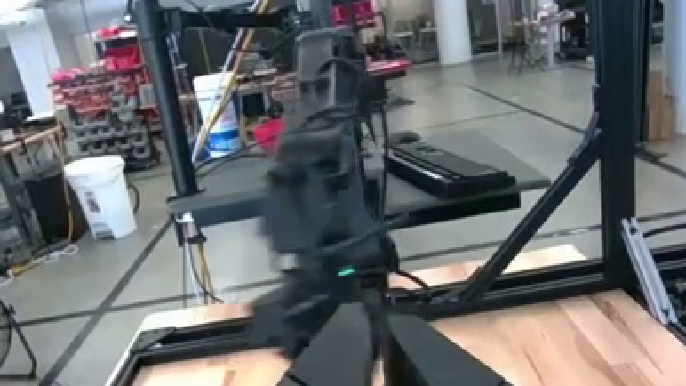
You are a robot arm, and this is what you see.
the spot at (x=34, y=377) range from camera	2.22 m
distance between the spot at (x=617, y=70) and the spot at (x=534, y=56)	4.37 m
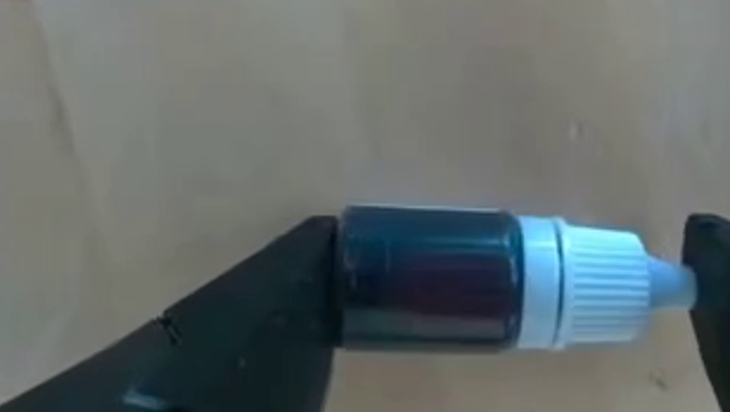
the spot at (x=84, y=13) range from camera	0.11 m
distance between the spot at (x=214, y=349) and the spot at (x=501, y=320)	0.04 m
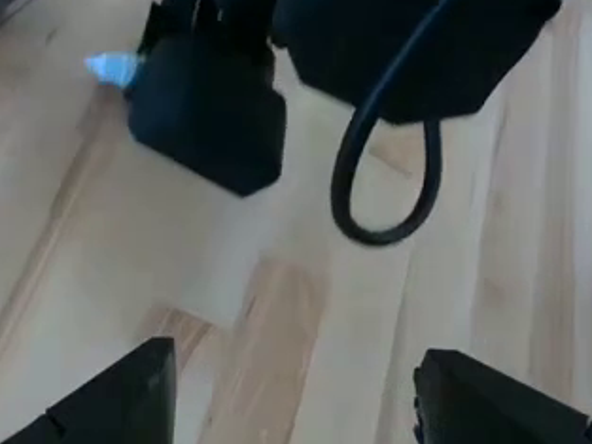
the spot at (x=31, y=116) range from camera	0.30 m
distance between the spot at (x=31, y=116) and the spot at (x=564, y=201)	0.36 m
